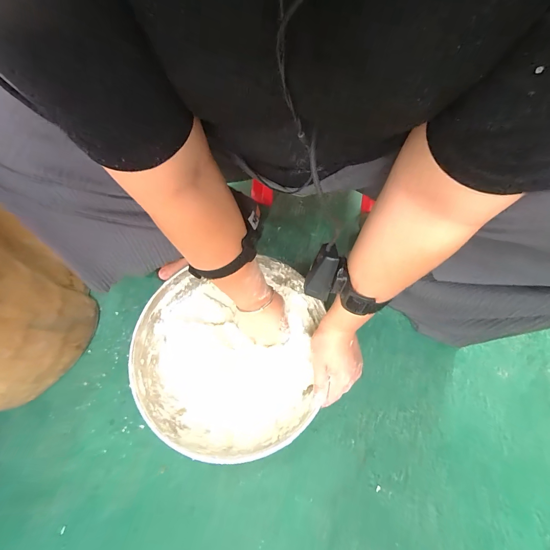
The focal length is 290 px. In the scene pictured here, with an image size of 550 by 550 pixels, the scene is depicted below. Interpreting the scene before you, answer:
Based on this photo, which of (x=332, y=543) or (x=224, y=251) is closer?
(x=224, y=251)

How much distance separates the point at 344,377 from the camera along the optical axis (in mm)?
390

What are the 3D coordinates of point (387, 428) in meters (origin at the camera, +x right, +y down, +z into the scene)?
(0.176, 0.241, 0.457)

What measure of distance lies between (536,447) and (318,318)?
37.4cm

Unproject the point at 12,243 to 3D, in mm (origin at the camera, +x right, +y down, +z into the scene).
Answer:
(-396, -48, 439)

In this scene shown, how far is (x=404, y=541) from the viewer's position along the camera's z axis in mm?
403

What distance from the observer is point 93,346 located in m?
0.54

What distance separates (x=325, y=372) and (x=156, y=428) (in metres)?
0.25

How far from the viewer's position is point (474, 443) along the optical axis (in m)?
0.44

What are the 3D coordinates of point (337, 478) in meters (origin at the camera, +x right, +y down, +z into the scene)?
(0.094, 0.305, 0.437)

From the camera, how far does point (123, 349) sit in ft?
1.77

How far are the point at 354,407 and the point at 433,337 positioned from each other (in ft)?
0.58

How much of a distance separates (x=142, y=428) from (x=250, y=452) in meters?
0.20

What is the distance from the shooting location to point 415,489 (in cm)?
42.5

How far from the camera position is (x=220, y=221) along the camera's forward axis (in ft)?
0.96

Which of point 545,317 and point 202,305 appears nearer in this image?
point 545,317

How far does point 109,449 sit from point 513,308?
0.61 m

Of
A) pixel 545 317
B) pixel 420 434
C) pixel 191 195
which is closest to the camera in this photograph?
pixel 191 195

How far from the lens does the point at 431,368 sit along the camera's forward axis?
19.12 inches

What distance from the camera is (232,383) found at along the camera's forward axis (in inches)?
19.88

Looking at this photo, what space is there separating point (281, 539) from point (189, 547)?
5.20 inches

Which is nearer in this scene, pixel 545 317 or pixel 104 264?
pixel 545 317

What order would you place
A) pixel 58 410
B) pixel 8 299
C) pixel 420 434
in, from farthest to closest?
pixel 58 410 > pixel 420 434 > pixel 8 299
